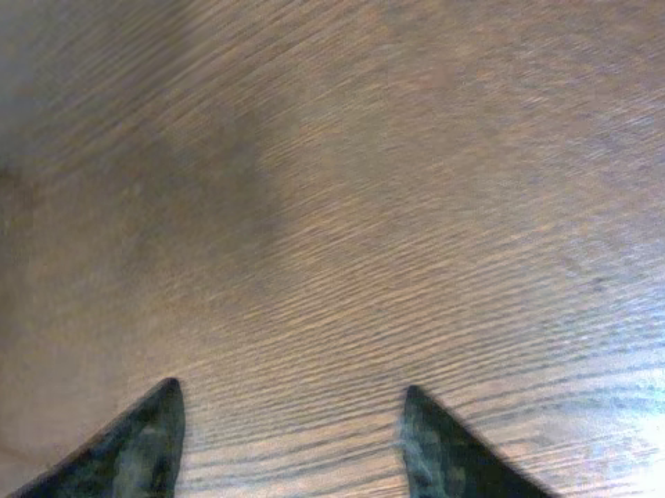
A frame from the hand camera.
Q1. Which of these two is further from the camera: the point at (211, 192), the point at (9, 372)?
A1. Between the point at (9, 372) and the point at (211, 192), the one that lies farther from the camera is the point at (9, 372).

Q2. Estimate the camera's range to the point at (342, 168).
A2. By my estimate, the point at (342, 168) is 175 millimetres from the camera.

Q3. What's the distance from my viewpoint to the point at (545, 163)?
A3. The estimated depth of the point at (545, 163) from the camera is 159 millimetres.

Q4. Less than 90 millimetres from the camera: is that where the point at (488, 469) is?
A4. Yes.

Q5. Work out how far the point at (9, 372) is from the point at (545, 163).
A5. Taking depth into account, the point at (9, 372) and the point at (545, 163) are 272 millimetres apart.

